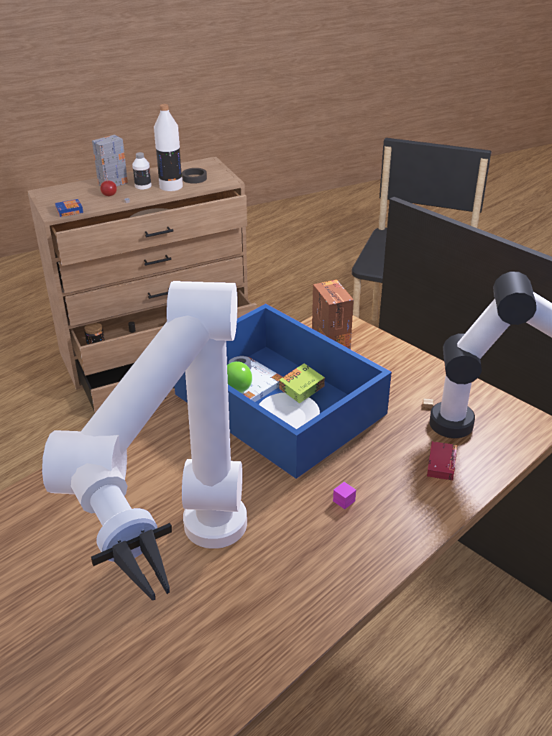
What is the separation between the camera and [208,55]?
4.10 m

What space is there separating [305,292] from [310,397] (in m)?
2.05

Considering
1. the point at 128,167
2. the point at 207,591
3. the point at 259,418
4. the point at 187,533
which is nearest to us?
the point at 207,591

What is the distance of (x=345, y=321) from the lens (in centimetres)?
196.7

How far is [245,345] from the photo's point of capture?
2.01m

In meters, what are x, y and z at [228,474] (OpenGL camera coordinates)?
(-0.086, -0.195, -1.480)

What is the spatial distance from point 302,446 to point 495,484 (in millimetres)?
408

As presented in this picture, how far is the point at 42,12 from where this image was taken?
3663 mm

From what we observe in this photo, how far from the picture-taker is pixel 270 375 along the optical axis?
194.1 centimetres

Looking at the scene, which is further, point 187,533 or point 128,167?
point 128,167

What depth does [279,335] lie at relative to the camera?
6.575 feet

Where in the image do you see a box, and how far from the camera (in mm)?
(301, 383), 1864 mm

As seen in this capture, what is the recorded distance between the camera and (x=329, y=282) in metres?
2.00

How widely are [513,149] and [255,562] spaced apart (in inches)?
177.48

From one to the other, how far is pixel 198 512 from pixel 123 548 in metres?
0.46

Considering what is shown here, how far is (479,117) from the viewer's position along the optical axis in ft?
16.60

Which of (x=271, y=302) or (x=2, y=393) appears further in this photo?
(x=271, y=302)

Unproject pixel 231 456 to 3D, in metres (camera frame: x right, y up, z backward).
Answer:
(-0.095, -0.191, -1.743)
